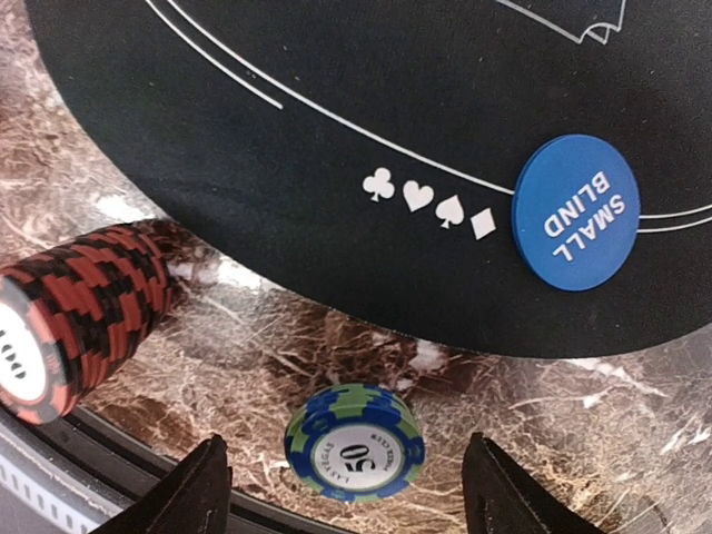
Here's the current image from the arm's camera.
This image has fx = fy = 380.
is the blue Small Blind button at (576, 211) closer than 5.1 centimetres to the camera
No

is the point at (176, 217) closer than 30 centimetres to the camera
Yes

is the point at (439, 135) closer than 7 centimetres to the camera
No

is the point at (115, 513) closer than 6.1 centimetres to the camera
No

